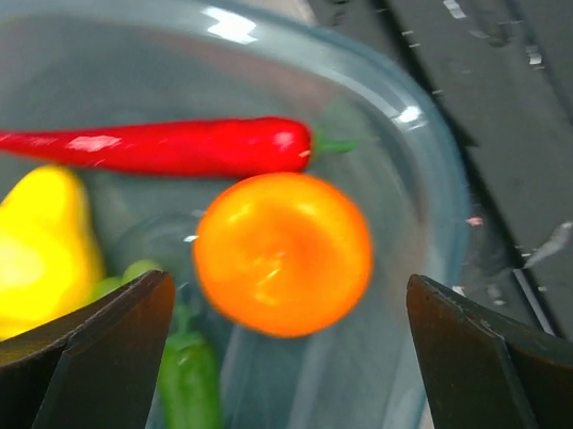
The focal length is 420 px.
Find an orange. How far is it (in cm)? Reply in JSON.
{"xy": [282, 254], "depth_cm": 18.5}
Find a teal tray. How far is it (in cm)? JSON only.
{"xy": [431, 199], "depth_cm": 24.2}
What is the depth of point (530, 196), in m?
0.24
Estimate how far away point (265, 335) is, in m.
0.24
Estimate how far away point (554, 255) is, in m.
0.24
